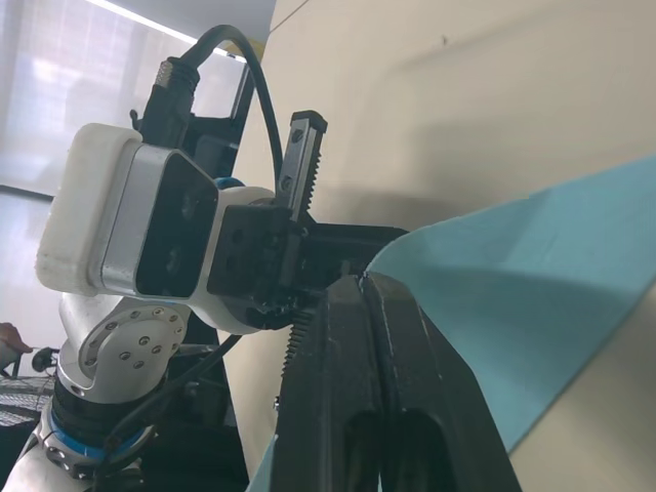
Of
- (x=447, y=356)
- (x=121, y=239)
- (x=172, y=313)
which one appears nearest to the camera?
(x=447, y=356)

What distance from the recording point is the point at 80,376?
21.8cm

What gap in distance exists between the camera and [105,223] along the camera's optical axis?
0.341 feet

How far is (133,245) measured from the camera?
102 mm

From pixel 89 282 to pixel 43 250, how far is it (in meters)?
0.01

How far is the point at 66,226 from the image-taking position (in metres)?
0.10

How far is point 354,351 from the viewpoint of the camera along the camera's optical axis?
0.07m

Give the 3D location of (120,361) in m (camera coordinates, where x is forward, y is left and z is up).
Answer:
(0.218, 0.114, -0.064)

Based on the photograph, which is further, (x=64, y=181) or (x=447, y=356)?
(x=64, y=181)

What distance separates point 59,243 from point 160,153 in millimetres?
35

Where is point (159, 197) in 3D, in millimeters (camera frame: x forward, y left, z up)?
(106, 45, 12)

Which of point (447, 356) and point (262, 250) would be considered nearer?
point (447, 356)

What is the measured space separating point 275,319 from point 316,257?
0.03 metres

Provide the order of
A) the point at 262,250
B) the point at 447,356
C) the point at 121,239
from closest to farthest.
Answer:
the point at 447,356, the point at 121,239, the point at 262,250

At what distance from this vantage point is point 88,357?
0.693ft

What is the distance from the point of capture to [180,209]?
118 mm

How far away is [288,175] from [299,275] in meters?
0.04

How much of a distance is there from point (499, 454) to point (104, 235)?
101mm

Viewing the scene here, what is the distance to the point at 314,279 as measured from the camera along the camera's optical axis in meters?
0.15

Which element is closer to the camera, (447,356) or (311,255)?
(447,356)

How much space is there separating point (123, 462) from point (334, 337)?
284mm

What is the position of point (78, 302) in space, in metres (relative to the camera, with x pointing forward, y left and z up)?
(0.214, 0.135, -0.032)

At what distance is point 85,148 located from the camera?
0.351ft
